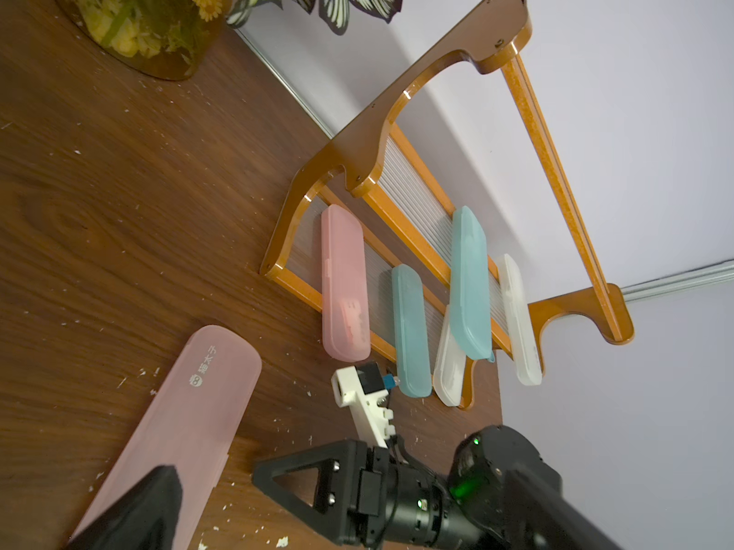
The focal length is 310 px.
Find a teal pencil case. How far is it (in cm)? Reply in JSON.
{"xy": [412, 352], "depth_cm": 51.2}
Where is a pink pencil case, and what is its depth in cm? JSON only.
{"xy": [345, 291], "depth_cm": 42.5}
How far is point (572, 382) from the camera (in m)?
0.767
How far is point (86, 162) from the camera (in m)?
0.274
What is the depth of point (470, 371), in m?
0.665
